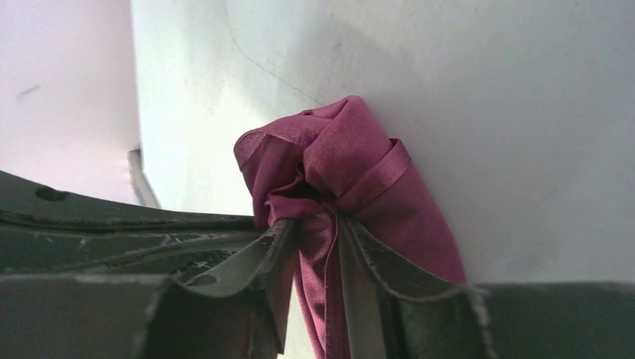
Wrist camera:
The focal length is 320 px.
Input: The cloth at (323,164) closer than 0.6 inches to the fingertips? Return a boolean.
Output: false
